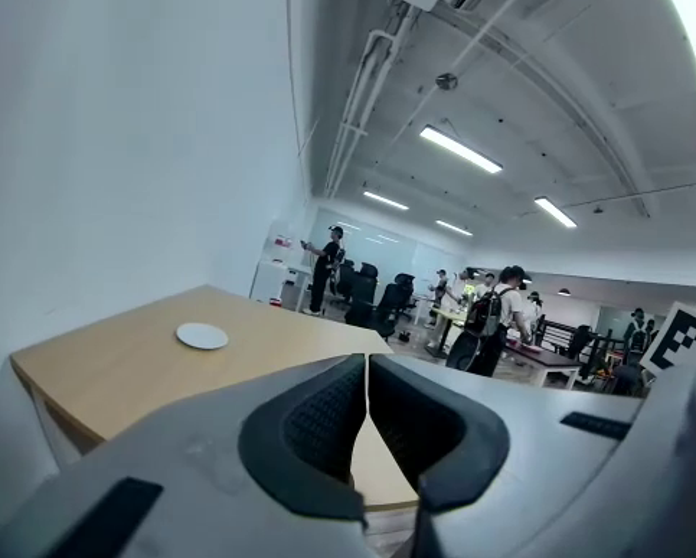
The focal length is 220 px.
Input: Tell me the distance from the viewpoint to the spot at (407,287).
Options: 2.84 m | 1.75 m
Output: 2.84 m
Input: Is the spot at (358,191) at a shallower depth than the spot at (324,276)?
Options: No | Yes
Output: No
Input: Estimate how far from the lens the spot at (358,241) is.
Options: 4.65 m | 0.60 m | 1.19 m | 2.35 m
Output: 4.65 m
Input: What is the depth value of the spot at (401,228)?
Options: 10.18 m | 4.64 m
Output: 4.64 m
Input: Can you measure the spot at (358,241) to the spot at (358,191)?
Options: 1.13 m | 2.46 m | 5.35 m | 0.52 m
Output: 1.13 m
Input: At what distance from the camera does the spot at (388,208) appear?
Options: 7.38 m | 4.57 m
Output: 4.57 m
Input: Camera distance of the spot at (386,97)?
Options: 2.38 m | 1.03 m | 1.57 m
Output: 2.38 m
